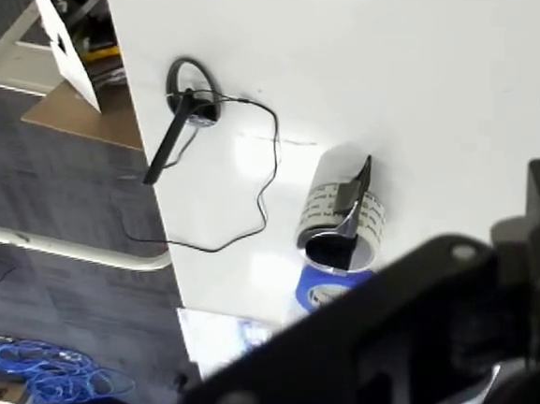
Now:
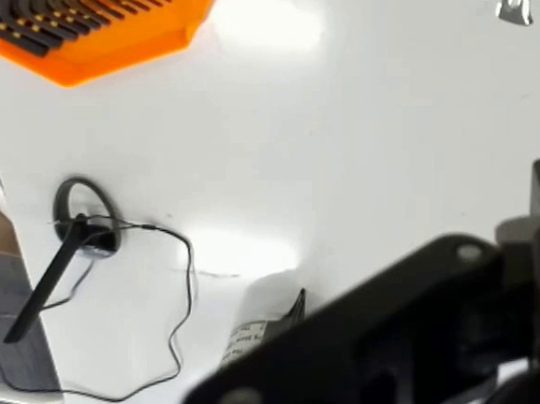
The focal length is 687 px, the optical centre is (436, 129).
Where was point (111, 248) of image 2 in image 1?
[213, 118]
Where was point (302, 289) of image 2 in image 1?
[369, 155]
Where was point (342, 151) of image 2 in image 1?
[404, 36]
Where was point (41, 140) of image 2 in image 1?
[157, 26]
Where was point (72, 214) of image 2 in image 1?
[181, 89]
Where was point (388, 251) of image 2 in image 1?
[441, 123]
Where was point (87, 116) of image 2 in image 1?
[195, 5]
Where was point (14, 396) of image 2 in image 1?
[112, 260]
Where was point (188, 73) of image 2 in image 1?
out of view
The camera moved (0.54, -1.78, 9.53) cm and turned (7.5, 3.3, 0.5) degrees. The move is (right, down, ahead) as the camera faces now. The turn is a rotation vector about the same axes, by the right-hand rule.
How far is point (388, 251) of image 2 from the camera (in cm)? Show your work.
Same point in image 1: (441, 123)
Lens distortion: small
Corrected for the turn = (441, 123) rotated by (-7.5, -3.3, -0.5) degrees = (402, 214)
Parallax in y = 214 - 251 = -37 px
Pixels from centre = 214 - 129 = 85 px
Depth = (focal length × move down - pixels from centre × move ahead) / parallax = (687 × (-1.78) - 85 × 9.53) / (-37) = (-1222.86 - 810.05) / (-37) = -2032.91 / (-37) = 54.9 cm
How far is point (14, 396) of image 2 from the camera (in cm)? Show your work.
Same point in image 1: (112, 260)
Lens distortion: small
Corrected for the turn = (112, 260) rotated by (-7.5, -3.3, -0.5) degrees = (51, 365)
Parallax in x = 51 - 14 = 37 px
Pixels from centre = 51 - 436 = -385 px
Depth = (focal length × move right - pixels from centre × move ahead) / parallax = (687 × 0.54 - (-385) × 9.53) / 37 = (370.98 - (-3669.05)) / 37 = 4040.03 / 37 = 109.2 cm
